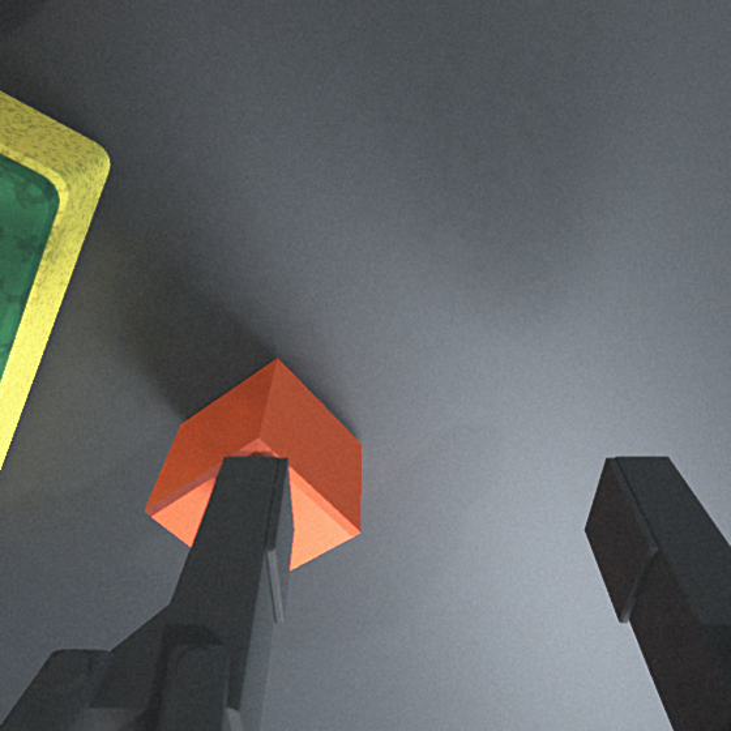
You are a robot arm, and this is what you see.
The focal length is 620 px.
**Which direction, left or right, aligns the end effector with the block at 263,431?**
Left

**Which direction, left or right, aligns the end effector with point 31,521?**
Left

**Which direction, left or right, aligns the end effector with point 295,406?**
Left

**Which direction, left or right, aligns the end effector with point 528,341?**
Right

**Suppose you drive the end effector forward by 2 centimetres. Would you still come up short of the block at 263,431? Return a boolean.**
False

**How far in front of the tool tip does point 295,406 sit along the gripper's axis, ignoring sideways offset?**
2.3 centimetres

